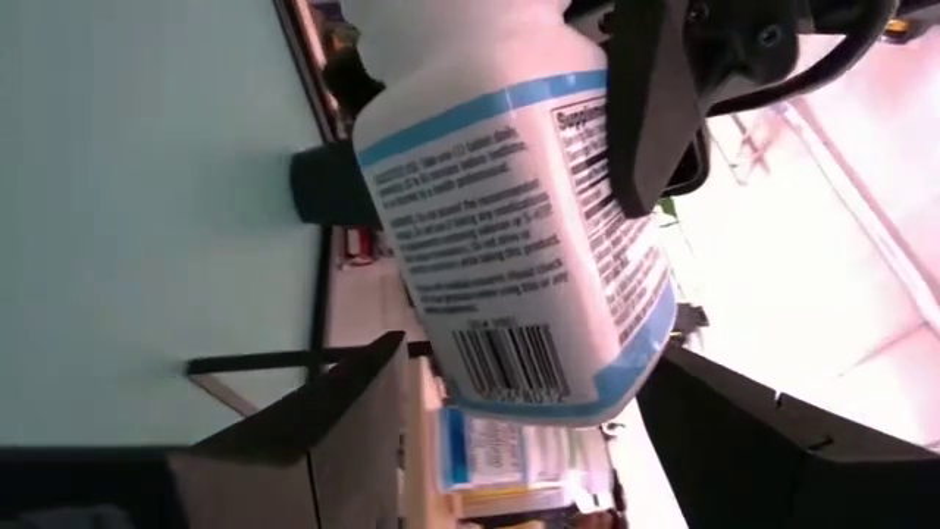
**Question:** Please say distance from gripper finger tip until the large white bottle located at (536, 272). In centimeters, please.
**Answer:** 2.9 cm

